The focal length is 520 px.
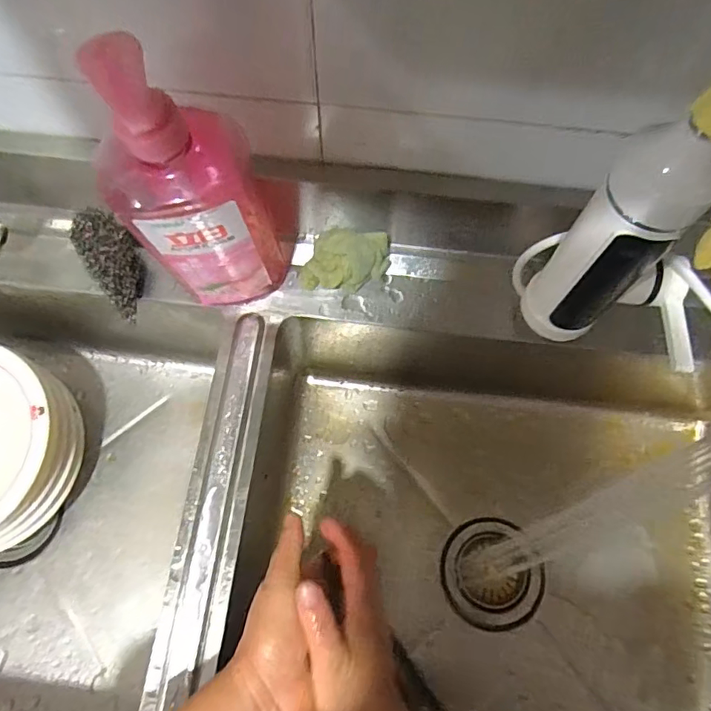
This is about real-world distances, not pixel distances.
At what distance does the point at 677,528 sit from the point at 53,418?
68.8 centimetres

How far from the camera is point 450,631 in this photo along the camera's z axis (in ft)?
1.849

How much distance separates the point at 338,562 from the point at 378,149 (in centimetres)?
35.5

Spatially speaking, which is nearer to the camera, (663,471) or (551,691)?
(551,691)

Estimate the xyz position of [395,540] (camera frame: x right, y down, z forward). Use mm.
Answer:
(46, 210, 596)

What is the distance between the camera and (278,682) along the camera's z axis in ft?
1.117

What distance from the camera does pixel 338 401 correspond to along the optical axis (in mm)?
643

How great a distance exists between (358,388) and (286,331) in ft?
0.547

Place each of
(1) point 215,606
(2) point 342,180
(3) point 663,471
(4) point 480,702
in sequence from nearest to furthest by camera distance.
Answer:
(1) point 215,606
(2) point 342,180
(4) point 480,702
(3) point 663,471

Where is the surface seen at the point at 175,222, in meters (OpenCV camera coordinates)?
(-0.116, -0.086, 0.338)

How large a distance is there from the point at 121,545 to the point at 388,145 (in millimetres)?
513

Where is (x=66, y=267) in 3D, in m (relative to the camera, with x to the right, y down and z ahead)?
(-0.302, -0.092, 0.548)

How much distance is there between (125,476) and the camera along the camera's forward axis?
619 millimetres

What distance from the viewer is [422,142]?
18.48 inches

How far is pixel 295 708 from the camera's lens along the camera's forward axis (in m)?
0.342

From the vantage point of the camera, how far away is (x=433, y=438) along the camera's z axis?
2.080 ft

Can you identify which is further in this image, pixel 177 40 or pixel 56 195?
pixel 56 195

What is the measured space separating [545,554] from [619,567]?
0.268 ft

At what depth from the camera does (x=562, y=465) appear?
0.625 metres

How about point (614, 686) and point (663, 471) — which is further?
point (663, 471)

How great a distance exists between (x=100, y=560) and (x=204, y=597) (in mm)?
248

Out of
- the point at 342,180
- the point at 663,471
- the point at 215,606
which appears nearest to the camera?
the point at 215,606

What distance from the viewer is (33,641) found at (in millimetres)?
555
